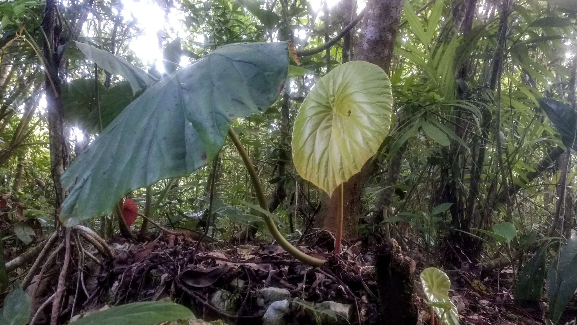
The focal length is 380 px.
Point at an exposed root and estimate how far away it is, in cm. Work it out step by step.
Position in the image: (40, 259)
Opposite edges: (22, 288), (57, 231)
Size in pixels = √((57 - 22)² + (288 - 231)²) = 67 px
Physical size ≈ 12.6 cm
Distance from the camera = focal length · physical size / size in pixels = 380 · 12.6 / 67 = 71.5 cm
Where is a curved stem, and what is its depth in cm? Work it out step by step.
Position in the image: (265, 206)
Opposite edges: (228, 128), (311, 265)
Size in pixels = √((311 - 228)² + (265 - 128)²) = 160 px
Physical size ≈ 26.6 cm
Distance from the camera = focal length · physical size / size in pixels = 380 · 26.6 / 160 = 63.2 cm
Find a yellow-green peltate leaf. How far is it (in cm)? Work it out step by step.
Position in the image: (341, 123)
Opposite edges: (311, 182), (374, 64)
Size in pixels = √((374 - 311)² + (182 - 64)²) = 134 px
Physical size ≈ 20.4 cm
Distance from the camera = focal length · physical size / size in pixels = 380 · 20.4 / 134 = 57.9 cm
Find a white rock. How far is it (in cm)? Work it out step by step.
Position in the image: (334, 311)
Opposite edges: (314, 307), (351, 315)
Size in pixels = √((351 - 314)² + (315 - 307)²) = 38 px
Physical size ≈ 6.2 cm
Distance from the camera = focal length · physical size / size in pixels = 380 · 6.2 / 38 = 62.0 cm
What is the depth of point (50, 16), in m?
0.757
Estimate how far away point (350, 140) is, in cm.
55.4
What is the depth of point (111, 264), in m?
0.819
